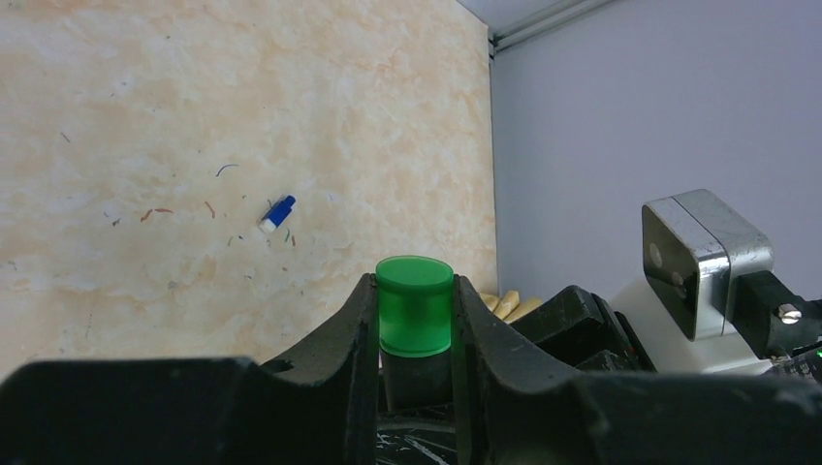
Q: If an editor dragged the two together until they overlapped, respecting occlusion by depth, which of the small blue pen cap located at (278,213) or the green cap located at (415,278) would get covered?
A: the small blue pen cap
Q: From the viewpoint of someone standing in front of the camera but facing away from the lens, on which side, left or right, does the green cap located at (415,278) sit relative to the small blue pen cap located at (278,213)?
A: right
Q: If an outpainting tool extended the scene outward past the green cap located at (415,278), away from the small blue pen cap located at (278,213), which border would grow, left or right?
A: right
